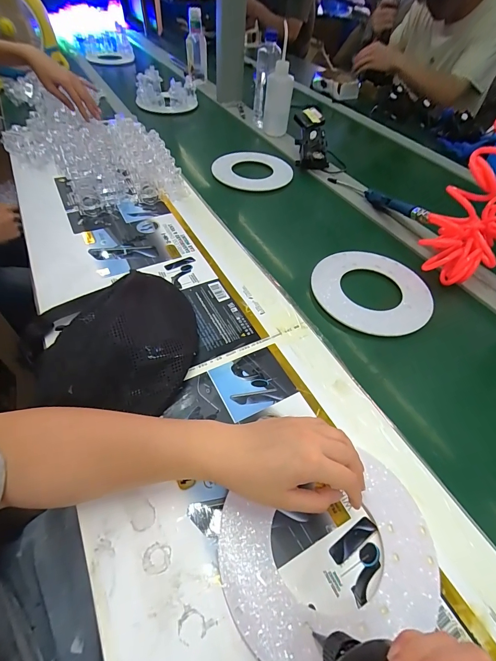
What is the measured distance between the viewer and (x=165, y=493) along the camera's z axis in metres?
0.322

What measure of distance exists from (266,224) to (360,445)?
1.919 feet

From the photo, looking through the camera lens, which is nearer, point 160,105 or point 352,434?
point 352,434

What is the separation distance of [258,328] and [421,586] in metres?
0.324

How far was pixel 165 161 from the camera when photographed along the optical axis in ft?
2.123

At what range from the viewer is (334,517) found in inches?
12.60

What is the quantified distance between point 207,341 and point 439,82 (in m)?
1.452

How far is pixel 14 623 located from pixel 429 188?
1877 mm

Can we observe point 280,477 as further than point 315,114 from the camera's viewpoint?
No

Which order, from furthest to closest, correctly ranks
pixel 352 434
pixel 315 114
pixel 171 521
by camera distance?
pixel 315 114
pixel 352 434
pixel 171 521

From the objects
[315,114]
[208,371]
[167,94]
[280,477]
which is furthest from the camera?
[167,94]

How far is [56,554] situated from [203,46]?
1.589m

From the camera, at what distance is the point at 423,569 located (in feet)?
0.952

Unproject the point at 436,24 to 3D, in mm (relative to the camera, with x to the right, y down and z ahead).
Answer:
(710, -1152, 1220)

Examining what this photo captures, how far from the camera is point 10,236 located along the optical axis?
73.4 centimetres

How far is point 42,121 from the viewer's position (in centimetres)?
80.1

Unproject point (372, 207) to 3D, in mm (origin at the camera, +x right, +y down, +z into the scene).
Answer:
(286, -283, 744)

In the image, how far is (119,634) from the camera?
0.841 ft

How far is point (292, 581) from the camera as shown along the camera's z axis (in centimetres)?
28.4

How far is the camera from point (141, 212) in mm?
648

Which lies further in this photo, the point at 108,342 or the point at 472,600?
the point at 108,342

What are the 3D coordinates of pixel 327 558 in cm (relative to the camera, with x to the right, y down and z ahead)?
(7.3, 21.0, 29.8)

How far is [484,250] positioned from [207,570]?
59.0 cm
